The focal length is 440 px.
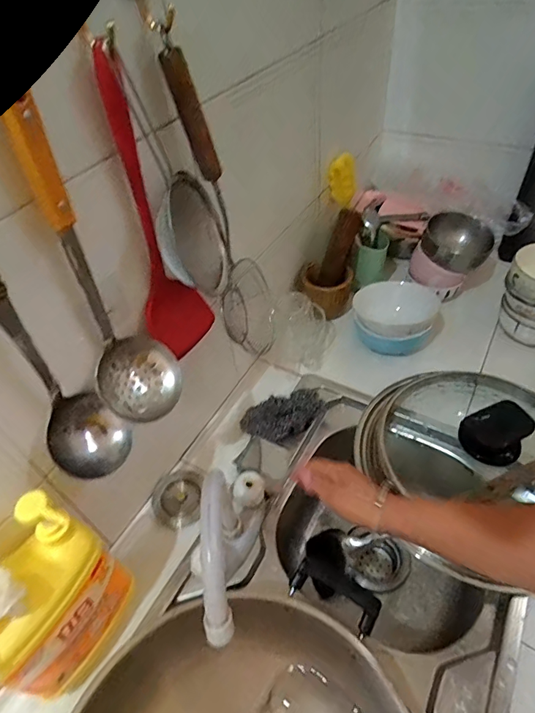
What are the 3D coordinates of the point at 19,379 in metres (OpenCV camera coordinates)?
(-0.230, 0.021, 0.406)

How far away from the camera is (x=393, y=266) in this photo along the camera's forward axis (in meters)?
0.992

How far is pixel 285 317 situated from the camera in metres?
0.748

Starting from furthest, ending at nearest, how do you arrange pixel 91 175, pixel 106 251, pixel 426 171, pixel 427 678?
pixel 426 171 → pixel 427 678 → pixel 106 251 → pixel 91 175

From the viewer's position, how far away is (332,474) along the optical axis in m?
0.520

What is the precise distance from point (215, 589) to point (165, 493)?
31.0 cm

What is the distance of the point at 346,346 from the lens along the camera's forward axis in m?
0.796

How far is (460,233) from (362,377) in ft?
1.124

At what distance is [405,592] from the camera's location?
27.03 inches

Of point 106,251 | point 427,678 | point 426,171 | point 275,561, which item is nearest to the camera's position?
point 106,251

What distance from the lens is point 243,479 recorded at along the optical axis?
583mm

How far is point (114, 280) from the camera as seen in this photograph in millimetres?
462

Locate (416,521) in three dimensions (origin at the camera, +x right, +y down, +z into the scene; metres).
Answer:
(0.148, 0.165, 0.436)

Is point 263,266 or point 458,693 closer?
point 458,693

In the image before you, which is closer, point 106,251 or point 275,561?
point 106,251

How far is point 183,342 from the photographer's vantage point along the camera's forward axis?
20.66 inches

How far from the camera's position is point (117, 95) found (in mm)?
364

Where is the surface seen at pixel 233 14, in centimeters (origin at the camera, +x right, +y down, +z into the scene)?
(-6.2, -62.0, 79.3)

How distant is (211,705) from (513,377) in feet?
2.368

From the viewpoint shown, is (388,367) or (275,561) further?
(388,367)

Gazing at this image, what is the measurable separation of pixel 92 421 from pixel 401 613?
21.45 inches

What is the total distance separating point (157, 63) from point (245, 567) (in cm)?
59.2

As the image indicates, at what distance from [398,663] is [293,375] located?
17.34 inches
